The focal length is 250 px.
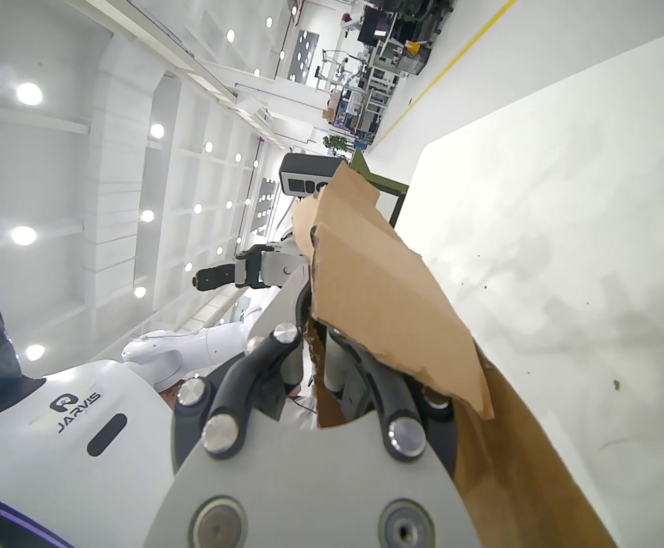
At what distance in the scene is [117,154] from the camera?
9.528 feet

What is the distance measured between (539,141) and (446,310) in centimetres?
29.3

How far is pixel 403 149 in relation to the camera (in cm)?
254.8

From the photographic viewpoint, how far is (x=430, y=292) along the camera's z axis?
0.102 m

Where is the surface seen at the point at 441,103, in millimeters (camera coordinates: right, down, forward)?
(842, -1191, 1958)

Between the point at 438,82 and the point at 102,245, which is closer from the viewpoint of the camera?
the point at 438,82

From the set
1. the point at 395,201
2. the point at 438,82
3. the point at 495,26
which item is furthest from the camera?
the point at 438,82

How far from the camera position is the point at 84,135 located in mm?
2669

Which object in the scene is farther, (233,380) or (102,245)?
(102,245)

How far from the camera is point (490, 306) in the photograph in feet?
0.916

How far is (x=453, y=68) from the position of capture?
6.376ft

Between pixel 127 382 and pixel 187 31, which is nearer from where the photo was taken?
pixel 127 382

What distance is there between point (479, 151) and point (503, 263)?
203mm

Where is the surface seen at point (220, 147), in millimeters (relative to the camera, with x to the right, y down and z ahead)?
(-2053, -1877, 4361)

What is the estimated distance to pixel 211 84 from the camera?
126.62 inches

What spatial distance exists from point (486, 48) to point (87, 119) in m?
4.009

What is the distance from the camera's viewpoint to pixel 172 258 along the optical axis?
4.096 meters

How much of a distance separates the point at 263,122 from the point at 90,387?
4793mm

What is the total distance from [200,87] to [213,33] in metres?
0.795

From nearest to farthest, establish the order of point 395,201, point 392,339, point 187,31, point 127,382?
1. point 392,339
2. point 127,382
3. point 395,201
4. point 187,31

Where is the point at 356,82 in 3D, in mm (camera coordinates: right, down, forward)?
(310, -2552, 3702)

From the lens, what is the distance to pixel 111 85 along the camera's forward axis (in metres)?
2.574

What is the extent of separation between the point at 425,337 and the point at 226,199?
214.87 inches
